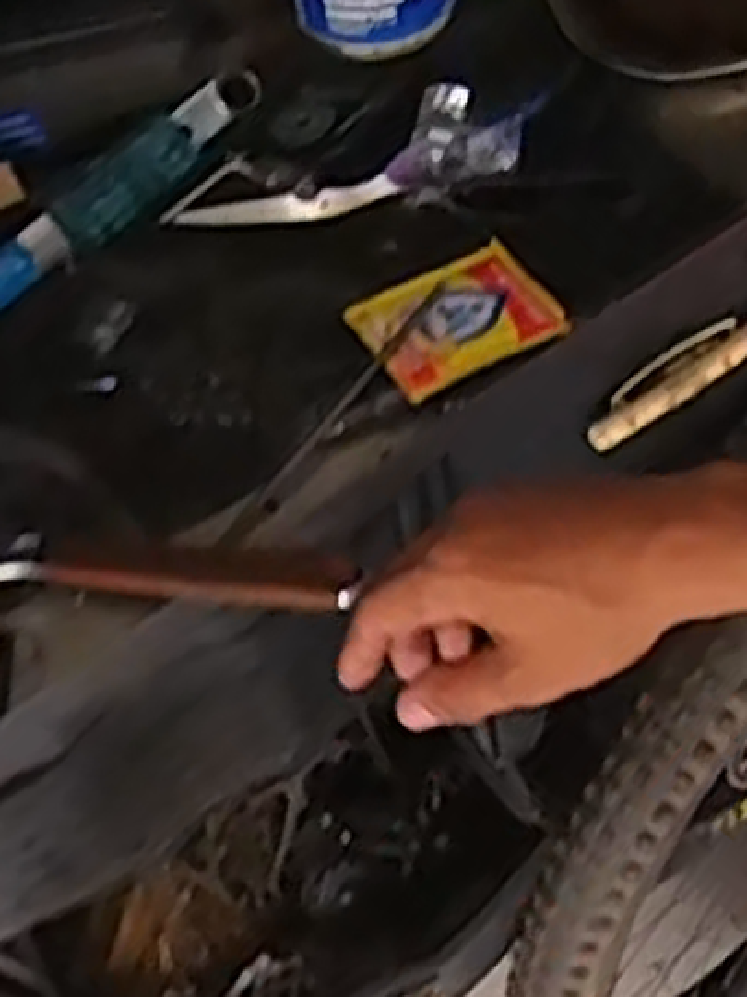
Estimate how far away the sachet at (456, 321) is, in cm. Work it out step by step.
Endpoints: (384, 372), (549, 292)
True size: about 9.3 cm
Size in the image = sqrt((549 - 384)^2 + (372 - 292)^2) = 183 px
Focal length: about 1390 px
Depth = focal length * true size / size in the image = 1390 * 9.3 / 183 = 70.6 cm
